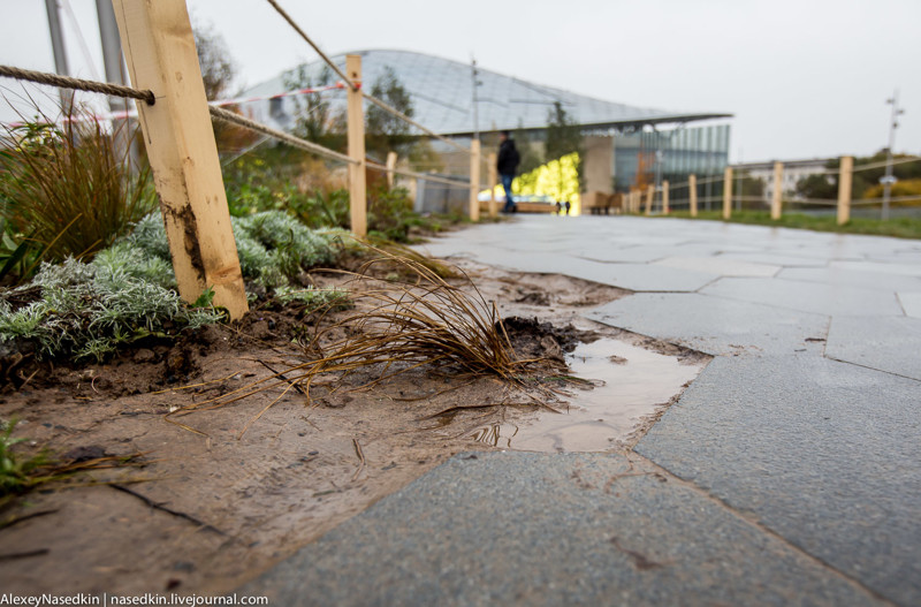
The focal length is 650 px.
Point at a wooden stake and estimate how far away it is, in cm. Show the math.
Position in the image: (357, 148)
Endpoints: (352, 55), (359, 235)
Size in the image = sqrt((359 - 352)^2 + (235 - 55)^2) = 180 px
Real size: about 90.1 cm
Depth = focal length * real size / size in the image = 650 * 90.1 / 180 = 325.4 cm
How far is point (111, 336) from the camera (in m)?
1.421
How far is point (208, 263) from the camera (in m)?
1.563
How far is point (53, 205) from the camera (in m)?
1.712
